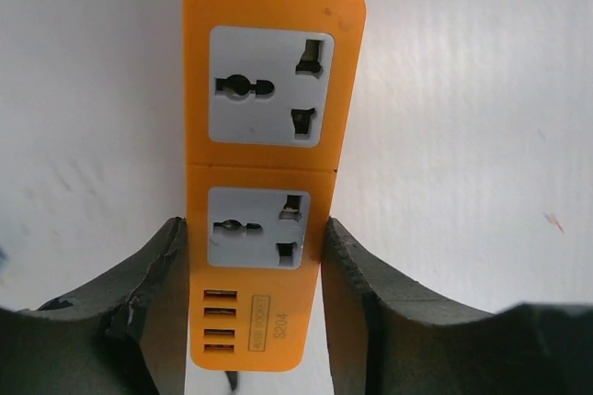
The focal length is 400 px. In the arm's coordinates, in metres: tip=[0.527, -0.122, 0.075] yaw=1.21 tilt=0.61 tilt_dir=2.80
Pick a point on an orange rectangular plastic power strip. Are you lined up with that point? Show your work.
Orange rectangular plastic power strip: pixel (247, 332)
Where the gripper would land if lowered straight down: (261, 227)
Error right in the image ≈ -0.005 m
Error up in the image ≈ -0.040 m
Image right, in the arm's axes = (cos(yaw), sin(yaw)) = (cos(1.21), sin(1.21)) = (0.353, 0.936)
Image up, in the arm's axes = (-sin(yaw), cos(yaw)) = (-0.936, 0.353)
Move = error right * image right + error up * image up = -0.005 * (0.353, 0.936) + (-0.040) * (-0.936, 0.353) = (0.036, -0.019) m
Goal = tip + move = (0.527, -0.122) + (0.036, -0.019) = (0.563, -0.141) m
Length of the move = sqrt(0.036^2 + (-0.019)^2) = 0.041 m
Lined up (within 0.02 m)? 0.041 >= 0.02, so no
